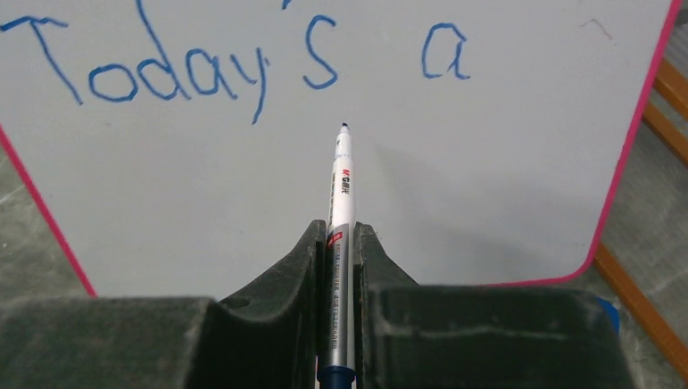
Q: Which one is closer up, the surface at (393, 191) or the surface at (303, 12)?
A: surface at (303, 12)
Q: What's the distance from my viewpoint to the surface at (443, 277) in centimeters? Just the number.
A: 32.6
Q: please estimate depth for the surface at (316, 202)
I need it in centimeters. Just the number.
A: 28.3
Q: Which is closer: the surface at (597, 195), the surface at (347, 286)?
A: surface at (347, 286)
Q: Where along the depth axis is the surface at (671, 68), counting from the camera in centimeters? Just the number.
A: 26.6
